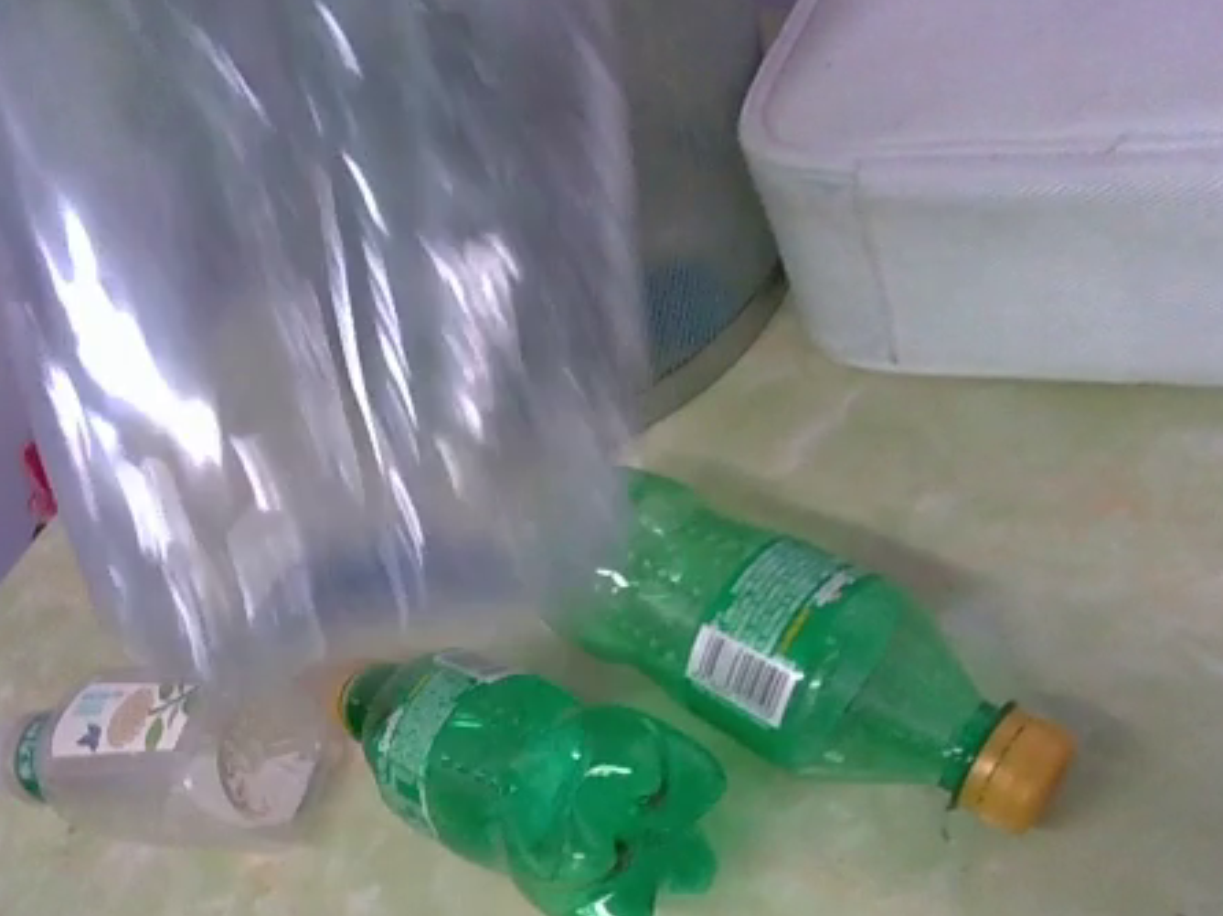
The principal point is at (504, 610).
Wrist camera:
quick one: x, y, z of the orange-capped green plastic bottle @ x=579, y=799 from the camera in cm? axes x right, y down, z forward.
[1.9, 4.8, 27.4]
